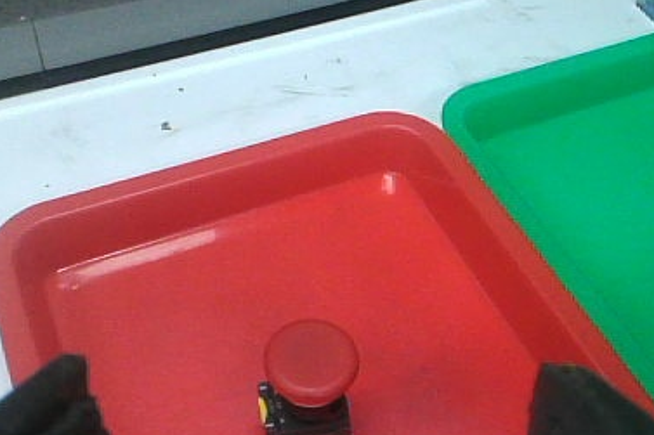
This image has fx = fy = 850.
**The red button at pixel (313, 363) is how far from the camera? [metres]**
Looks like 0.338 m.

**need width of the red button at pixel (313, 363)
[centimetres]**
Best guess: 3.6 cm.

